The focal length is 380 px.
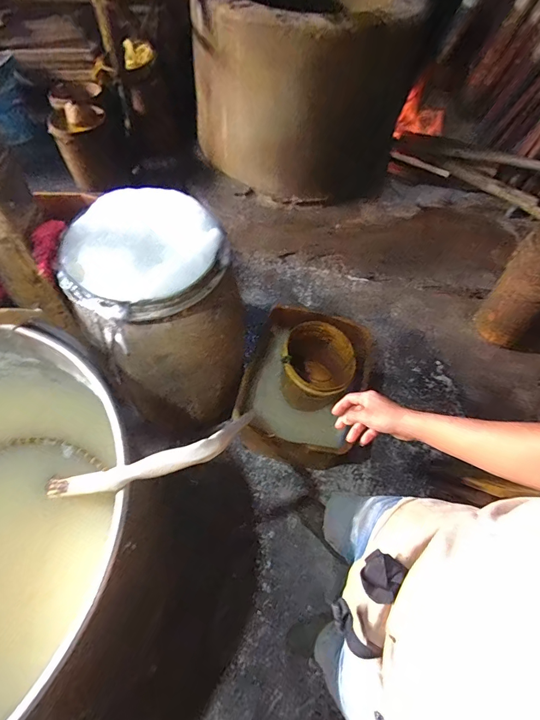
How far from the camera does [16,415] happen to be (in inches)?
42.06

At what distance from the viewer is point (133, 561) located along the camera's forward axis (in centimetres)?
118.1

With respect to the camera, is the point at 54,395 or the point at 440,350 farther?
the point at 440,350

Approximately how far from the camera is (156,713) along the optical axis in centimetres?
102.0

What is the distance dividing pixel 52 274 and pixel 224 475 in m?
0.853

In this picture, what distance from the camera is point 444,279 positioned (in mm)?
2065

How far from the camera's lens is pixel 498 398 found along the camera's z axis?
63.83 inches

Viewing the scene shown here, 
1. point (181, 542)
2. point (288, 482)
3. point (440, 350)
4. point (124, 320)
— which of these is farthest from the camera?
point (440, 350)

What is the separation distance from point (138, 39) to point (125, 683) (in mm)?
2848

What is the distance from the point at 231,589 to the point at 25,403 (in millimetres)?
853

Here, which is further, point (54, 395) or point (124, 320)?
point (54, 395)

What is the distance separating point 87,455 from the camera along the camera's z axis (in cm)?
88.3

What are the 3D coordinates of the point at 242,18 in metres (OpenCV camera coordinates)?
(-0.117, -1.444, 1.600)

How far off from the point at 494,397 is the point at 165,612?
149.3 cm

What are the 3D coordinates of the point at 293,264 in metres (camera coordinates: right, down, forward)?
(0.128, -0.515, 2.043)

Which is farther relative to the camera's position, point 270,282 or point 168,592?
point 270,282

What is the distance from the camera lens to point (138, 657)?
106.9 centimetres

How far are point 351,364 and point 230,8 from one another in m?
1.596

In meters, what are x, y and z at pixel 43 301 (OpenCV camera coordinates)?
(-0.627, -0.161, 1.047)

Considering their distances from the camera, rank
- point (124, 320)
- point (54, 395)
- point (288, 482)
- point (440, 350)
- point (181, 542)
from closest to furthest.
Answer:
point (124, 320) < point (54, 395) < point (181, 542) < point (288, 482) < point (440, 350)

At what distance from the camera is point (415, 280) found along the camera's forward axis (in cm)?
205.3

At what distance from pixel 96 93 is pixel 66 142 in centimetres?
40.5

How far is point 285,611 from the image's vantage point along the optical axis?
121.2 cm
